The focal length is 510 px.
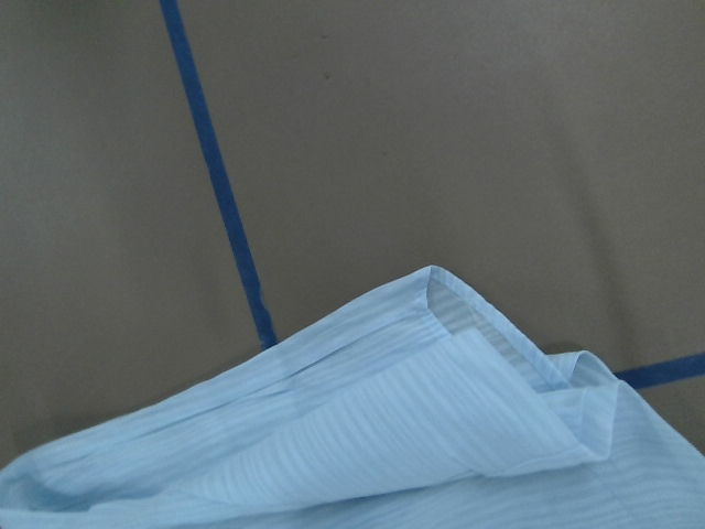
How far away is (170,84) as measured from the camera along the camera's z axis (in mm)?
284

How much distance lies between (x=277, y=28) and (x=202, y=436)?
0.725 feet

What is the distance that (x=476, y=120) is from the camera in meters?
0.248

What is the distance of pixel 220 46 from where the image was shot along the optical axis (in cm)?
27.7

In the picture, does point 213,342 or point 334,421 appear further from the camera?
point 213,342

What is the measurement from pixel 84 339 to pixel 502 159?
0.830ft

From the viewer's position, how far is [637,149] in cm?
23.1

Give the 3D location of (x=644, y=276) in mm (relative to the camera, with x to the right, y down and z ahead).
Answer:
(131, 6, 229)

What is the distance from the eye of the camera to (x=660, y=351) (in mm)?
228

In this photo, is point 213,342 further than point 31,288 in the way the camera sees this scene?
No

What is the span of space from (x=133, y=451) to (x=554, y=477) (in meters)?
0.218

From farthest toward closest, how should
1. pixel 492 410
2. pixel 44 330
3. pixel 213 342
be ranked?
pixel 44 330
pixel 213 342
pixel 492 410

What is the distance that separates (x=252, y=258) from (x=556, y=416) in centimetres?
16.7

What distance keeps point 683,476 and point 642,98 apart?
168mm

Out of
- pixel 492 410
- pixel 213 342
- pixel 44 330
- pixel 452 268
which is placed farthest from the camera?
pixel 44 330

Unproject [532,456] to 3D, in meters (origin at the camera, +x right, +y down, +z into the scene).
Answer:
(0.080, 0.087, 0.228)

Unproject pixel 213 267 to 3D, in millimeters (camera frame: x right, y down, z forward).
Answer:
(-77, 2, 279)

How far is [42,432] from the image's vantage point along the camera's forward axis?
0.304 meters

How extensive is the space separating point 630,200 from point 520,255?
5.4 centimetres

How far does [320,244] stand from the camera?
26.5 centimetres

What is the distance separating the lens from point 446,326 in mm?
245

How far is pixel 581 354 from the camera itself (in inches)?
9.07

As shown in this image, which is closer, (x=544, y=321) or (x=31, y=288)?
(x=544, y=321)
